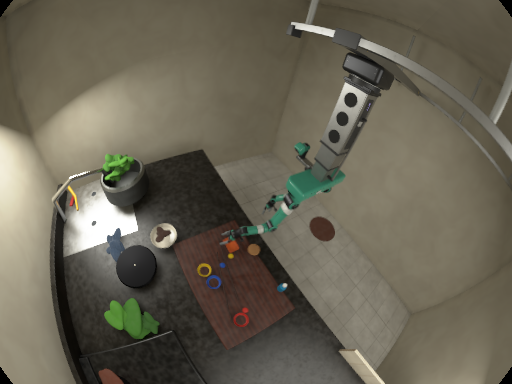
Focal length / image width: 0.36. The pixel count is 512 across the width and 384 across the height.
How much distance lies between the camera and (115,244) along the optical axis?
1.261 metres

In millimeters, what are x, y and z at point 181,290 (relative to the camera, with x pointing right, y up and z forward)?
(-566, -749, 1206)

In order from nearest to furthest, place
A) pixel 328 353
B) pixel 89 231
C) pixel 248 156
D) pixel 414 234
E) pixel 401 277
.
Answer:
pixel 328 353, pixel 89 231, pixel 414 234, pixel 401 277, pixel 248 156

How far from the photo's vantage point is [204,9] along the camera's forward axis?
4.482 ft

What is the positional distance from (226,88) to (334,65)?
1.639 m

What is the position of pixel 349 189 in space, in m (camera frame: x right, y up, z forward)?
(1.477, 0.039, 2.699)

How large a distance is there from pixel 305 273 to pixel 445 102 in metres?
2.809

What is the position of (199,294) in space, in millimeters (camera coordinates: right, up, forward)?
(-419, -759, 1197)

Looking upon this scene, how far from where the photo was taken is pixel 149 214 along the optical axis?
157.9cm

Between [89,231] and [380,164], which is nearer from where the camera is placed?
[89,231]

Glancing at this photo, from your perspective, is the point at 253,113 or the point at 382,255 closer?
the point at 382,255

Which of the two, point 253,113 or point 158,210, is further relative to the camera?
point 253,113

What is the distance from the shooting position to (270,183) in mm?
3417

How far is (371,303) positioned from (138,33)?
4.645 m

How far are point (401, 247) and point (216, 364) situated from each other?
272.7 cm

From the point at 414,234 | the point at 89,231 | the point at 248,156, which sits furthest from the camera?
the point at 248,156

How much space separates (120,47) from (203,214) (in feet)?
6.849

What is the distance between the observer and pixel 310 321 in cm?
119.6

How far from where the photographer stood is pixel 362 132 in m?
2.208

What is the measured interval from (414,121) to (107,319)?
3.506 m

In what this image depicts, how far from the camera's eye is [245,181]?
3333mm

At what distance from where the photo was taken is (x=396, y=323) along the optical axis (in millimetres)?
1849

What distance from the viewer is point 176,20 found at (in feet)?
4.342
